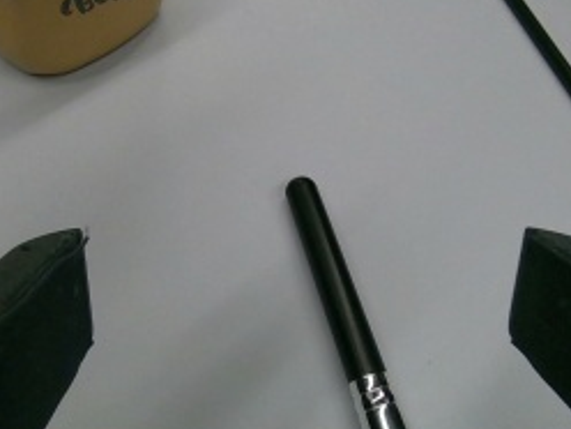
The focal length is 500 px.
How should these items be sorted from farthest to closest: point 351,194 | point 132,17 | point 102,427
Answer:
point 132,17
point 351,194
point 102,427

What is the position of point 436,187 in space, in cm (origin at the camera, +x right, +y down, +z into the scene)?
(5.7, -1.0, 19.5)

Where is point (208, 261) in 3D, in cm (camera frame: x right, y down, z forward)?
(-2.7, 1.7, 17.4)

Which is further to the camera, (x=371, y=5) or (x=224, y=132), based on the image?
(x=371, y=5)

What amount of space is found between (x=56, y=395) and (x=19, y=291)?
0.021m

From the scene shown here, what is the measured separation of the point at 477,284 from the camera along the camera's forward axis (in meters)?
0.175

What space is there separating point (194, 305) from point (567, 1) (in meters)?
0.234

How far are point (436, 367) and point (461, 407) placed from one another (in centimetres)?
1.3

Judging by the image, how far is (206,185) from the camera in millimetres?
190

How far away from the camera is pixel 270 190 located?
0.190 meters

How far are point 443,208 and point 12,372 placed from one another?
0.158m

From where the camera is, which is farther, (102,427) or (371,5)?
(371,5)

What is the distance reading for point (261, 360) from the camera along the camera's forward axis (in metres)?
0.157

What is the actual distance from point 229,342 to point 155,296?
0.030 m

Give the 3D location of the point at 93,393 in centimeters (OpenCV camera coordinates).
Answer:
(-5.9, 5.5, 14.9)

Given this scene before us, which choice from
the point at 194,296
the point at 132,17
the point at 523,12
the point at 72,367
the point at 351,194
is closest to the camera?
the point at 72,367

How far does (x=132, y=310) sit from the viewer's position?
0.534 feet

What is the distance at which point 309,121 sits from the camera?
20.9cm

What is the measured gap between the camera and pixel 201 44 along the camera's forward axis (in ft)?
0.749

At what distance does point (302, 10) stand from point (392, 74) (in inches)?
2.25

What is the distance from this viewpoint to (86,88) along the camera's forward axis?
0.211 metres

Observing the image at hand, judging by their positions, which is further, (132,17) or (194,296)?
(132,17)

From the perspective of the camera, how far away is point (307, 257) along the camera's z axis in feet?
0.580
